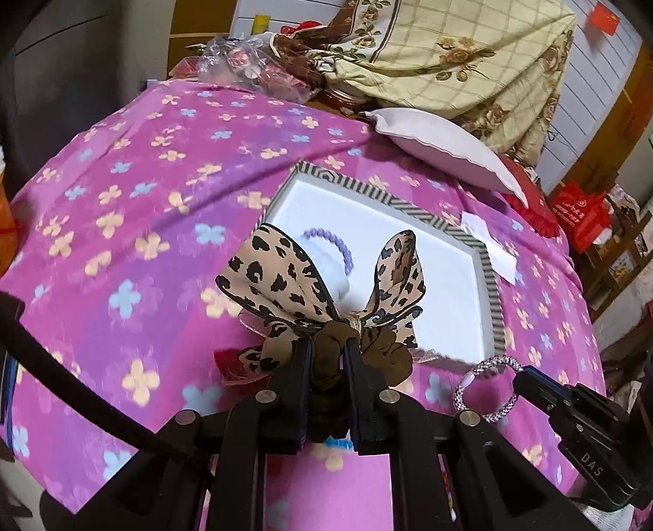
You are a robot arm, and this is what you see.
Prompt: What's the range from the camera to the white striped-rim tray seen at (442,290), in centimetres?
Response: 33.9 cm

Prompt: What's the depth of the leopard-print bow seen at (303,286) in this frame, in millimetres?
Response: 120 mm

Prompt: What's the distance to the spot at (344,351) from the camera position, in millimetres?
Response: 108 mm

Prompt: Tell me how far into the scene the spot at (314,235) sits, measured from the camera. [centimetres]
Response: 32.9 cm

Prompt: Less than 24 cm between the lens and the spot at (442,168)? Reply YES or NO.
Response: NO

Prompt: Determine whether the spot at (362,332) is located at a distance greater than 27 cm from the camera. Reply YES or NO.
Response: NO

